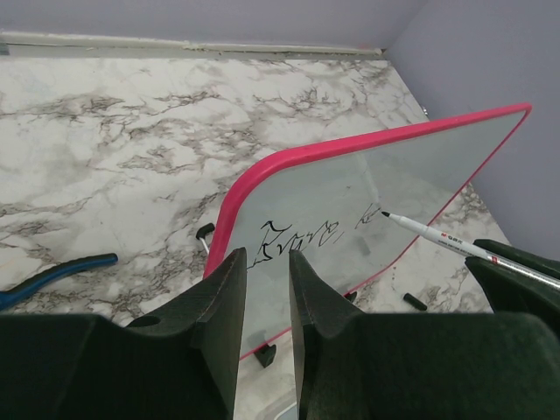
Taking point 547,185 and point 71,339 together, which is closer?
point 71,339

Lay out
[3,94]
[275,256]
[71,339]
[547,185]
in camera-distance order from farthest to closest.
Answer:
[547,185]
[3,94]
[275,256]
[71,339]

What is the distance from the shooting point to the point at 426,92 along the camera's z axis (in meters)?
0.839

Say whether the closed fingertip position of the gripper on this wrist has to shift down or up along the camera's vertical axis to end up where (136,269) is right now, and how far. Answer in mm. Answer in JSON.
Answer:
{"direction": "down", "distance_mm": 40}

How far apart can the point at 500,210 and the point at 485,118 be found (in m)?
0.616

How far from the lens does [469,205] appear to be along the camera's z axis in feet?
2.420

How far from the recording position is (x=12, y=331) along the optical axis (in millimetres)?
33

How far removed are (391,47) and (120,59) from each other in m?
0.686

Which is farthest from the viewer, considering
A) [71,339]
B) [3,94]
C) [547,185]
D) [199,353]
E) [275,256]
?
[547,185]

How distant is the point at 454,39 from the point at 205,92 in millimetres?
598

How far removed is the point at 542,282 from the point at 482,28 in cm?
70.2

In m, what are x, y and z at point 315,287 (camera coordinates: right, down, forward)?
(0.010, 0.022, 0.101)

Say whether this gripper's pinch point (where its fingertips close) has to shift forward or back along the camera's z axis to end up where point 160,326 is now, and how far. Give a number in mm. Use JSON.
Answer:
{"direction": "back", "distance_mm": 79}

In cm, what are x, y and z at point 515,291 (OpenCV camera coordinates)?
(15.9, 5.3, 23.1)

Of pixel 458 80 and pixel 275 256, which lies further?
pixel 458 80

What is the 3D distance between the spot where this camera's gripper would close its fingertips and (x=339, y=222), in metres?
0.092

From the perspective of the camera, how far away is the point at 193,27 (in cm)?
53.2

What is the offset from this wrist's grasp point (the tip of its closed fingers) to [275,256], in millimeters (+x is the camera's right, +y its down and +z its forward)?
(2, 7, 56)

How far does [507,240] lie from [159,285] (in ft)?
2.435

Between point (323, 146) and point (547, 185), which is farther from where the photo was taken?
point (547, 185)

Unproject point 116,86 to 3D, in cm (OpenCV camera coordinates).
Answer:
(-21.9, -16.9, 44.7)

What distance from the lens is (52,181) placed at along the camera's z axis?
359 mm

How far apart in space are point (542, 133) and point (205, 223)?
0.693 metres

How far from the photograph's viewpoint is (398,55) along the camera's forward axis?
0.870m

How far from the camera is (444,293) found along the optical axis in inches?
22.66

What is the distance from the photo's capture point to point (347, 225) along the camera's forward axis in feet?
0.799

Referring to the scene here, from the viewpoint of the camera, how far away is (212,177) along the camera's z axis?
456mm
